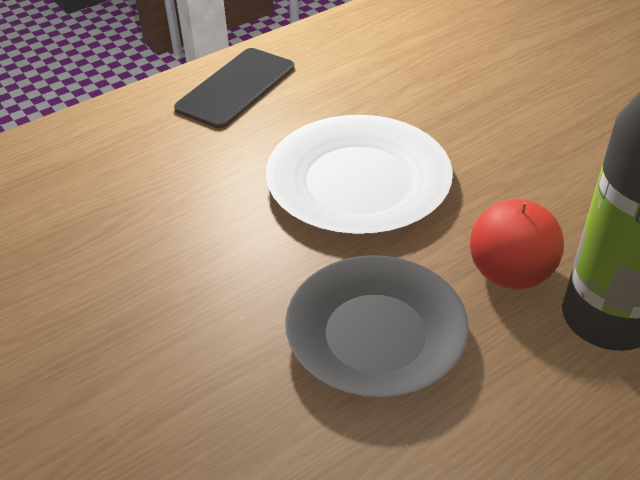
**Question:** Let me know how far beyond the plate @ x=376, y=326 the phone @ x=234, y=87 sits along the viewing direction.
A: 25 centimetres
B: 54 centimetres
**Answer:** A: 25 centimetres

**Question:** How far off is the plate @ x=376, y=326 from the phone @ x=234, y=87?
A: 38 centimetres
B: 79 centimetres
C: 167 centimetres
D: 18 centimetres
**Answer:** A: 38 centimetres

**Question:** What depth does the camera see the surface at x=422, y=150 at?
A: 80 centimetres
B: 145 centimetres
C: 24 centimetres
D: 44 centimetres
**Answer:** A: 80 centimetres

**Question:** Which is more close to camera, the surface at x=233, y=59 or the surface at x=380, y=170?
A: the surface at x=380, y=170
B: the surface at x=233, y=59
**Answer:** A: the surface at x=380, y=170

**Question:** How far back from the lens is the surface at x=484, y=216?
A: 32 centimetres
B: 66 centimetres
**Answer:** B: 66 centimetres

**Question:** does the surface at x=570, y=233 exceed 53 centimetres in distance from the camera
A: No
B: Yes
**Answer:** B: Yes

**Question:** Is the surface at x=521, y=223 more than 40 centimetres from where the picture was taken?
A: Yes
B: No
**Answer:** A: Yes

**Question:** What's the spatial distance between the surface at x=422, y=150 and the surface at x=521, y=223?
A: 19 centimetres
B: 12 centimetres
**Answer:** A: 19 centimetres

